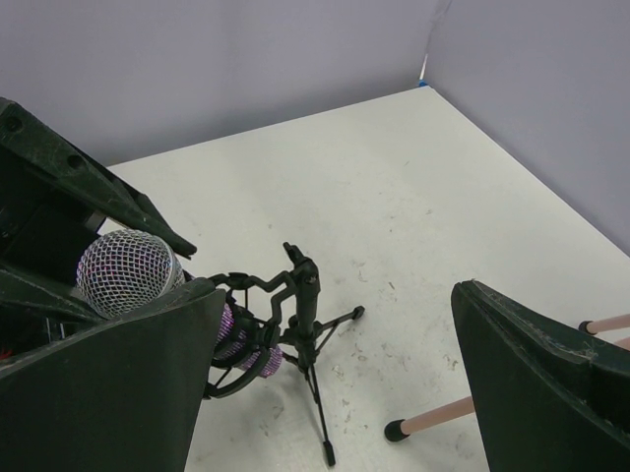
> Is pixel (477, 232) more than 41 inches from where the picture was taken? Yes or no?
no
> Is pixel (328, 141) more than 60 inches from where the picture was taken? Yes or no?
no
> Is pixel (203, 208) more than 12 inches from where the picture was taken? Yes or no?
yes
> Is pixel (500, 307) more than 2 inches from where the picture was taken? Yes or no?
yes
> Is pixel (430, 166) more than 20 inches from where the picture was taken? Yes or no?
yes
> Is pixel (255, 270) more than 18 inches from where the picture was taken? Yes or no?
yes
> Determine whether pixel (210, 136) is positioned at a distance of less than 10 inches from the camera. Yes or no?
no
